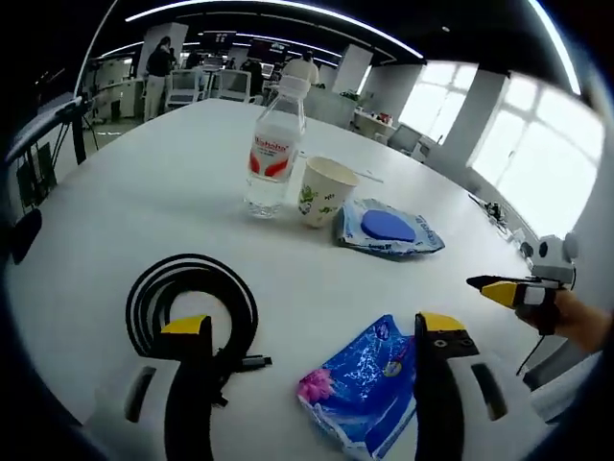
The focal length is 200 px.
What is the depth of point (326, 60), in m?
4.333
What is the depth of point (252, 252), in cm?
21.7
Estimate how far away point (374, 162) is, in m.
0.646
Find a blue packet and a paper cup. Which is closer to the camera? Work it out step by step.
Blue packet: at (359, 399), depth ≈ 11.8 cm
Paper cup: at (329, 181), depth ≈ 22.8 cm
Compare the depths: 11.8 < 22.8
Answer: blue packet
